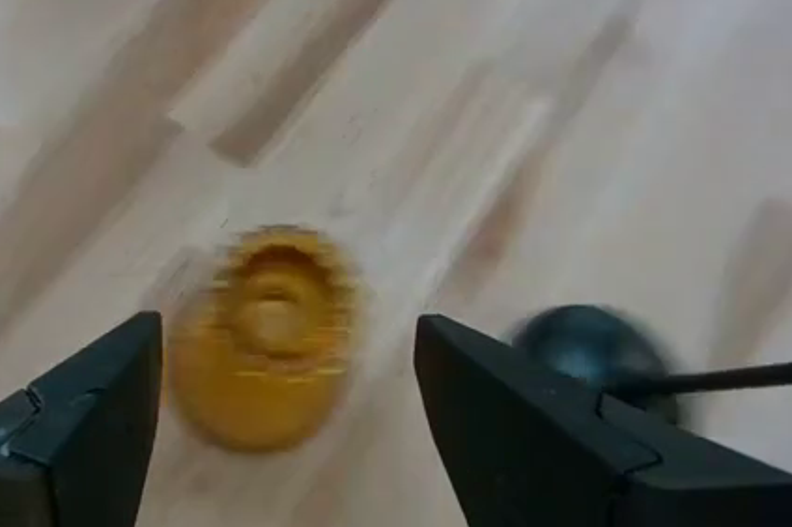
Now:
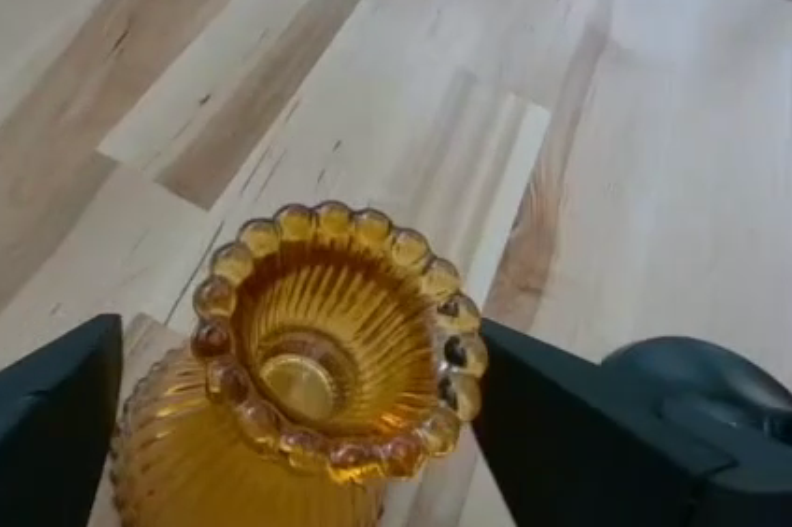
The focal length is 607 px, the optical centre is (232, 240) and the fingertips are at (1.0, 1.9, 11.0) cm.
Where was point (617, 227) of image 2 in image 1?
[578, 213]
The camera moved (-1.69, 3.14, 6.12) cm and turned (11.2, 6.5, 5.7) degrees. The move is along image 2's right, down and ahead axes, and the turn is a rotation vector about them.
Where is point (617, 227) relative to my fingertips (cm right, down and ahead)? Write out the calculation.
Same point in image 1: (578, 213)
Lens distortion: small
Without the rotation = (578, 213) rotated by (-11.2, -6.5, -5.7) degrees = (495, 301)
Shift in x = 495 − 617 = -122 px
Pixels from centre = 495 − 232 = 263 px
Depth = (focal length × move right − pixels from centre × move ahead) / shift = (607 × (-1.69) − 263 × 6.12) / (-122) = (-1025.83 − 1609.56) / (-122) = -2635.39 / (-122) = 21.6 cm
Right of the camera = (x − centre x) × depth / focal length = (617 − 232) × 21.6 / 607 = 13.7 cm
Down from the camera = (y − centre y) × depth / focal length = (227 − 240) × 21.6 / 607 = -0.5 cm
From the fingertips = (right, down, depth) − fingertips = (13.7, -0.5, 21.6) − (1.0, 1.9, 11.0) = (12.7, -2.4, 10.6) cm
Between the fingers? no
